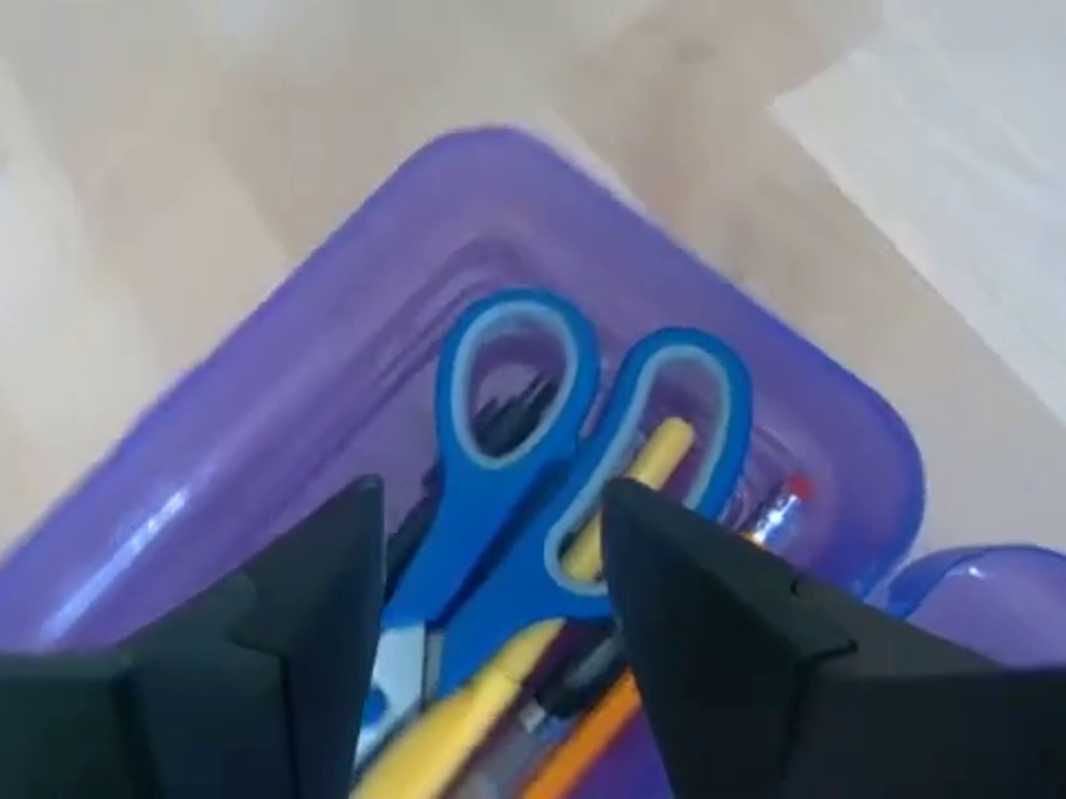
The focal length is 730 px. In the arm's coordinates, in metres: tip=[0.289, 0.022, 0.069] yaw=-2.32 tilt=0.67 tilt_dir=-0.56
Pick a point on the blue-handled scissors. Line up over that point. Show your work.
Blue-handled scissors: pixel (440, 640)
Where the gripper would land: (520, 556)
Gap right in the picture ≈ -0.019 m
Gap up in the picture ≈ -0.018 m
Picture right, in the arm's axes = (cos(yaw), sin(yaw)) = (cos(-2.32), sin(-2.32)) = (-0.681, -0.732)
Picture up, in the arm's axes = (-sin(yaw), cos(yaw)) = (0.732, -0.681)
Move = gap right * picture right + gap up * picture up = -0.019 * (-0.681, -0.732) + (-0.018) * (0.732, -0.681) = (0.000, 0.026) m
Goal = tip + move = (0.289, 0.022) + (0.000, 0.026) = (0.289, 0.048) m
Distance to move = sqrt(0.000^2 + 0.026^2) = 0.026 m
Lined up to begin with (within 0.02 m)? 0.026 >= 0.02, so no
